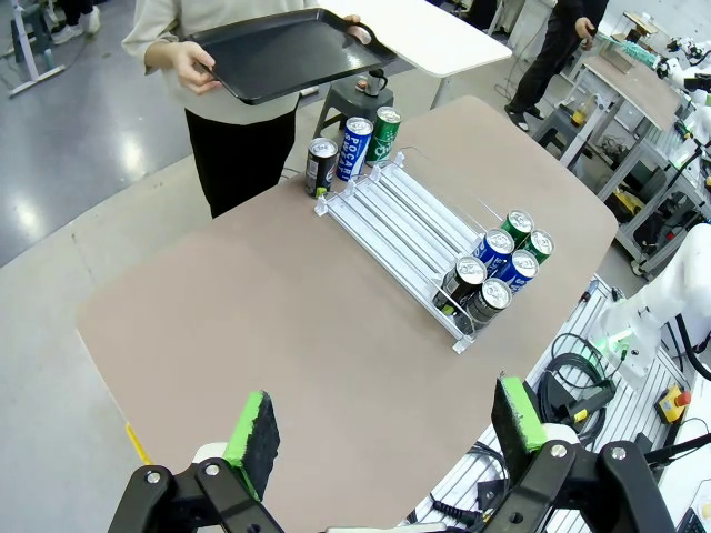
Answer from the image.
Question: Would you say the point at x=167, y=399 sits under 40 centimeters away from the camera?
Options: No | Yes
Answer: No

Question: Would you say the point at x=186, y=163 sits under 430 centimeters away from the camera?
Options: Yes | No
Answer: Yes

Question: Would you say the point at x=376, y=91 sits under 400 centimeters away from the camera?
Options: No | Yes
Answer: Yes

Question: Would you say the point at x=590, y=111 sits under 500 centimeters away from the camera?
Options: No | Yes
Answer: Yes

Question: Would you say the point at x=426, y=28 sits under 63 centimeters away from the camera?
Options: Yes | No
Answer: No

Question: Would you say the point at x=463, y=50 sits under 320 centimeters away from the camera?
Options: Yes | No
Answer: Yes

